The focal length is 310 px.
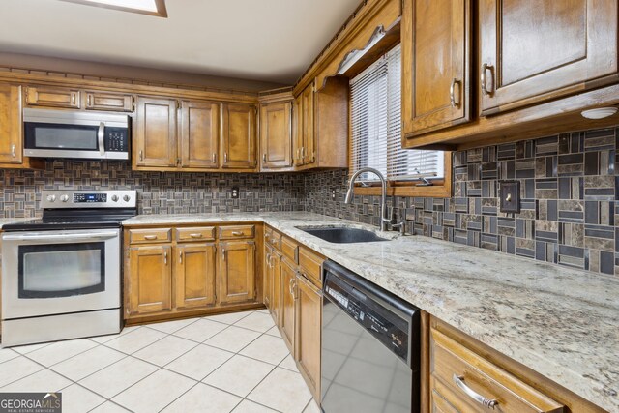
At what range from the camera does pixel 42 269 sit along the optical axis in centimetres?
246

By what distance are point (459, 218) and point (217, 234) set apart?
2.15 meters

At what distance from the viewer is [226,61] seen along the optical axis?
123 inches

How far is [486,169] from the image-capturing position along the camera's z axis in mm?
1396

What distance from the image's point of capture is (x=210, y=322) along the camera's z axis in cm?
283

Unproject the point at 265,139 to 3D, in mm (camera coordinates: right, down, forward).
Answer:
(-476, -721, 3373)

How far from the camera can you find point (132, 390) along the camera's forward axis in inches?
72.8

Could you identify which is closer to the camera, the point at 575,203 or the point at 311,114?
the point at 575,203

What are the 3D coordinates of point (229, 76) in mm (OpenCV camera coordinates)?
(-910, -1479, 3561)

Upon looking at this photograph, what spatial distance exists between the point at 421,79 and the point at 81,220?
3038 mm

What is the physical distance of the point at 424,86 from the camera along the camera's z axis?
127 cm

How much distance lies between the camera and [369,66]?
7.72ft

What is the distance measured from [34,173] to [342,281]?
10.9 feet

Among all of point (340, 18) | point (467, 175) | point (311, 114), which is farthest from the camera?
point (311, 114)

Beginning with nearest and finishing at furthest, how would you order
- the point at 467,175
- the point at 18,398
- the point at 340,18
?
1. the point at 467,175
2. the point at 18,398
3. the point at 340,18

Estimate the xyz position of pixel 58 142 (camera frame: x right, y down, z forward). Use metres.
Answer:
(-2.22, -0.56, 2.76)

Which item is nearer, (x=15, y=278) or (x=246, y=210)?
(x=15, y=278)

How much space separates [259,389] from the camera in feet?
6.11

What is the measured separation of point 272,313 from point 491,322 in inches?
93.8

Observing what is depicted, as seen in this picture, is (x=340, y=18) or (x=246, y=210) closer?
(x=340, y=18)

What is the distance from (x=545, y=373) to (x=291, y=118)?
3.06 m

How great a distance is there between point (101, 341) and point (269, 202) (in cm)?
206

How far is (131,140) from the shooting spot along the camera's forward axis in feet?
9.90
